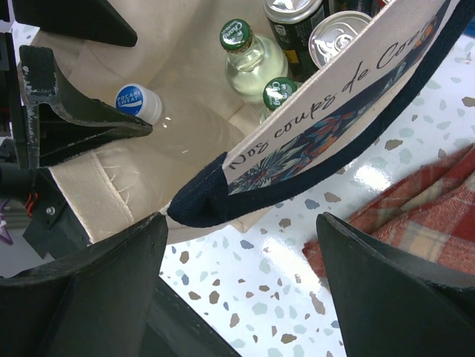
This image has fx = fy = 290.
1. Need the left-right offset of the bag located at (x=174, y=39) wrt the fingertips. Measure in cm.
6.1 cm to the left
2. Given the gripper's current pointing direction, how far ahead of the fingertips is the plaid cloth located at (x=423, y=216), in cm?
7.9 cm
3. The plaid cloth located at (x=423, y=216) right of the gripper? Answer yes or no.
yes
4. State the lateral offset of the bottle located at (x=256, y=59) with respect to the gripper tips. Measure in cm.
1.3 cm to the right
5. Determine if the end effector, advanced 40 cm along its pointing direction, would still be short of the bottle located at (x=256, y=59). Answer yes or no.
no
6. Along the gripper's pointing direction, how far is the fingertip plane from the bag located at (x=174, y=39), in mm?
181 mm
